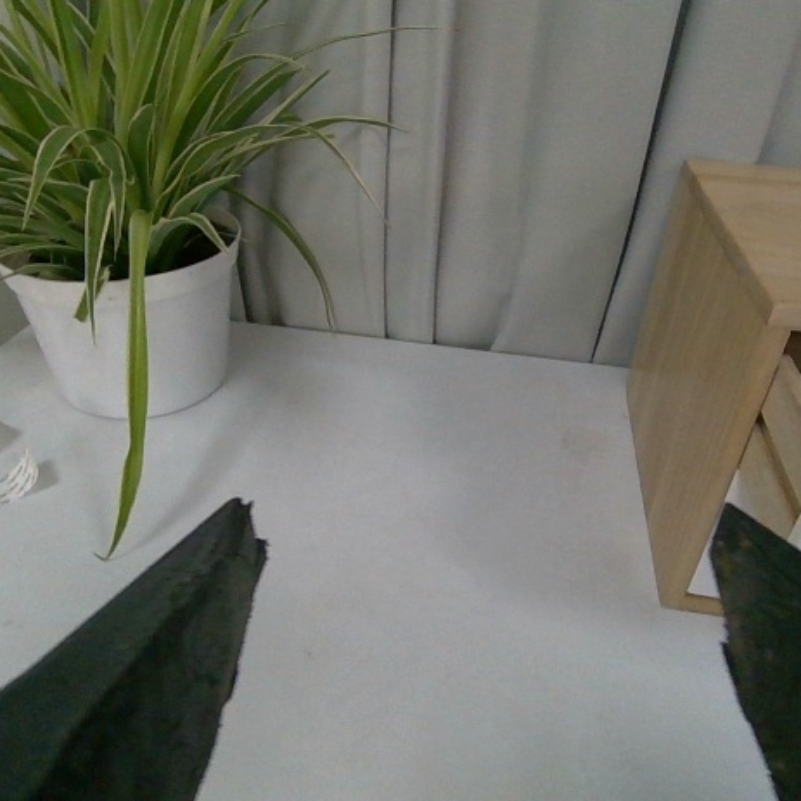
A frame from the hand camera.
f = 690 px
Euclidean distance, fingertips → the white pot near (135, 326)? 36.6 centimetres
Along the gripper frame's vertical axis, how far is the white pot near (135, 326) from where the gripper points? 10.2 centimetres down
